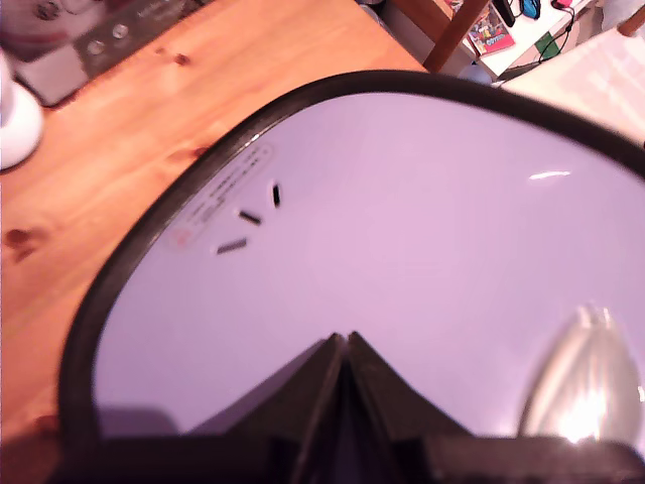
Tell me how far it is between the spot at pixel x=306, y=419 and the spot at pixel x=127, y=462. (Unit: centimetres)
3.7
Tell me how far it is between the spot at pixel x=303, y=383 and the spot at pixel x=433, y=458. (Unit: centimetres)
4.9
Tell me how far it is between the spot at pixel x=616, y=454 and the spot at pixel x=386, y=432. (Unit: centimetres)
3.6
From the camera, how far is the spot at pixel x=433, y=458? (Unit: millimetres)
54
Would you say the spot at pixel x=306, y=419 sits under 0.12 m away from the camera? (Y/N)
Y.
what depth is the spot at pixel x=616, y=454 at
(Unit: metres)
0.054
